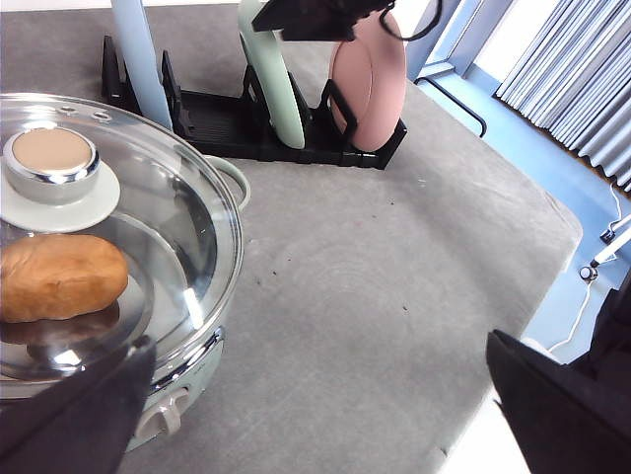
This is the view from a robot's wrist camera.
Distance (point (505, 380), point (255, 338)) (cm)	36.4
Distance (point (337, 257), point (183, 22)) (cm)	54.4
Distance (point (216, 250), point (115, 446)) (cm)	24.3
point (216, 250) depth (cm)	33.7
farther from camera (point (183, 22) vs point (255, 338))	point (183, 22)
